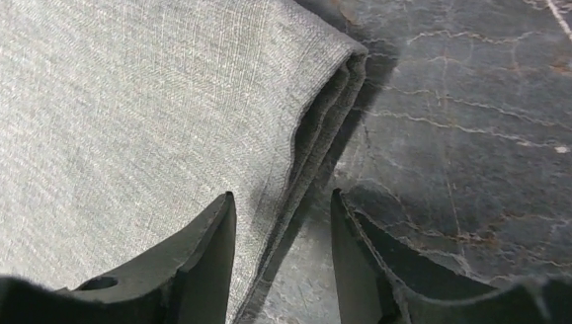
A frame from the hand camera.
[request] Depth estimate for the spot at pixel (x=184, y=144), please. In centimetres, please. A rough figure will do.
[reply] Roughly 18 cm
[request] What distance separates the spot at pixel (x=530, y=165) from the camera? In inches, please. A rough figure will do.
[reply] Roughly 5 in
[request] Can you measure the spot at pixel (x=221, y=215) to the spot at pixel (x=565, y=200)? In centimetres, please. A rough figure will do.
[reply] Roughly 10 cm
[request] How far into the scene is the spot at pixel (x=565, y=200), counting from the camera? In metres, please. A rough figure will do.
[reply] Roughly 0.12 m
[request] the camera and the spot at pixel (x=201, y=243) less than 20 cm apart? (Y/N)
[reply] Y
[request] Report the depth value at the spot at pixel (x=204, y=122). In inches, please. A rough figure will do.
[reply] Roughly 7 in
